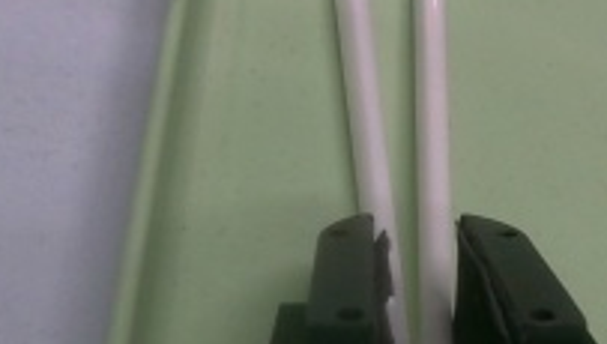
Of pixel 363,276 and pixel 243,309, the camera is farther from pixel 243,309.
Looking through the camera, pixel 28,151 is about 11.0 centimetres away.
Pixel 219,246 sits 11.2 centimetres from the camera.
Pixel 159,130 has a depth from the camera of 11.4 centimetres.
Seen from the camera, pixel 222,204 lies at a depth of 11.6 centimetres.
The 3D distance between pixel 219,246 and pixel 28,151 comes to 3.4 centimetres.
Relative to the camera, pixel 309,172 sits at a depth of 12.5 centimetres.
